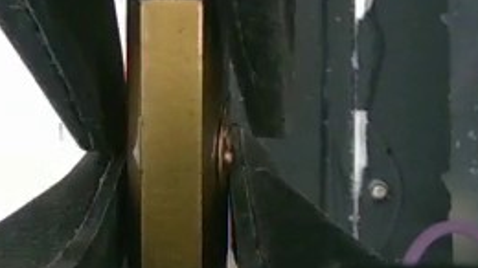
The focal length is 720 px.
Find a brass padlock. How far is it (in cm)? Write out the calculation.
Position in the image: (171, 46)
Opposite edges: (127, 162), (223, 162)
Span in the image = 223 - 127 = 96 px
Actual span ≈ 1.3 cm
Distance = focal length · actual span / span in the image = 720 · 1.3 / 96 = 9.8 cm
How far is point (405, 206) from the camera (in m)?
0.445
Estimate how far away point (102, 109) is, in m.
0.110
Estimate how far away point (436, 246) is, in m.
0.444
